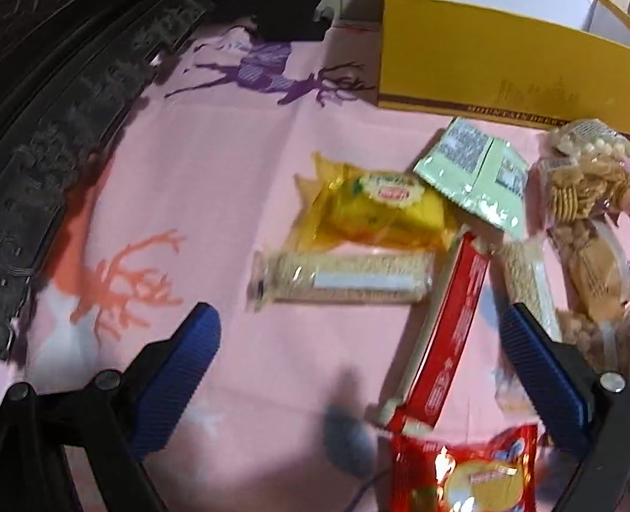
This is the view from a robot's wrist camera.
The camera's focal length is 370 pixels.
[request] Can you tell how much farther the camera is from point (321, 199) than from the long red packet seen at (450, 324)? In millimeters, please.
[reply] 50 mm
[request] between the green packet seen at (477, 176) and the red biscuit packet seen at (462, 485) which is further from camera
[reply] The green packet
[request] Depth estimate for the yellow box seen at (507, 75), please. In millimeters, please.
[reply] 265 mm
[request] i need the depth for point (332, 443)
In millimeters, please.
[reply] 187 mm
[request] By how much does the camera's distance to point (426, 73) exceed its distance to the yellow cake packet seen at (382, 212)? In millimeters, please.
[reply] 64 mm
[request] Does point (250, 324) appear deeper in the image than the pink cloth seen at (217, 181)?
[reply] No
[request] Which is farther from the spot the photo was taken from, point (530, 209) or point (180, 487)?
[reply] Point (530, 209)
